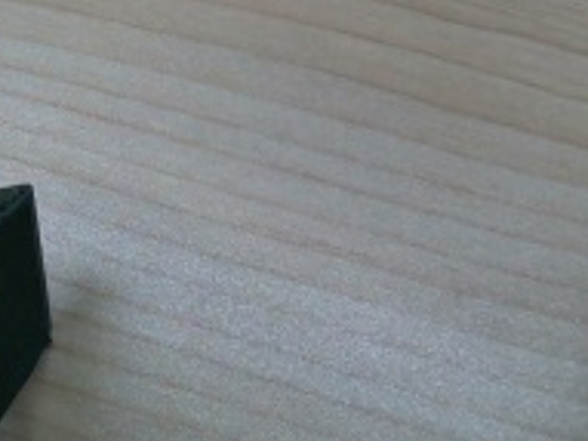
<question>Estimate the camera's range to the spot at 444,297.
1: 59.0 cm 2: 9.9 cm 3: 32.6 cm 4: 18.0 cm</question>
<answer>2: 9.9 cm</answer>
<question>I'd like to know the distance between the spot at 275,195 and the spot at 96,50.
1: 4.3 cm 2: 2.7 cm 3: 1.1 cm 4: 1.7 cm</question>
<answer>1: 4.3 cm</answer>
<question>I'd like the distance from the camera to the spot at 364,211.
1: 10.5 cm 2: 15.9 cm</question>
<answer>1: 10.5 cm</answer>
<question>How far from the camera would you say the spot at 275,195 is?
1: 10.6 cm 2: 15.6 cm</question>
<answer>1: 10.6 cm</answer>
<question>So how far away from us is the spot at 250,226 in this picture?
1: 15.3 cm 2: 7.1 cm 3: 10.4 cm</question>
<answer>3: 10.4 cm</answer>
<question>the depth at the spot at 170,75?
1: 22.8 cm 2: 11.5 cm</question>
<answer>2: 11.5 cm</answer>
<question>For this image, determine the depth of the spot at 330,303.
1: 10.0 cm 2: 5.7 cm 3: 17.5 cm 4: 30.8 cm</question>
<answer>1: 10.0 cm</answer>
